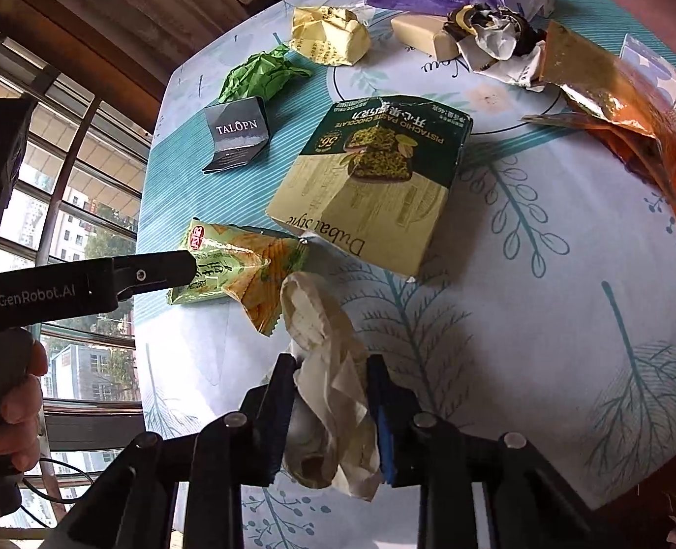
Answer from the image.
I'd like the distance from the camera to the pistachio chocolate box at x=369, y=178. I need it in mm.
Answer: 128 mm
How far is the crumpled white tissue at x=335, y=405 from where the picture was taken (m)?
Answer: 0.094 m
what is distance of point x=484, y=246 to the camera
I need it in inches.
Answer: 5.6 in
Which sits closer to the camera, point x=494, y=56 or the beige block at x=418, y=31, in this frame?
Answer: point x=494, y=56
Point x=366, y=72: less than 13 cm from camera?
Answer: no
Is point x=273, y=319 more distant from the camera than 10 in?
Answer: no
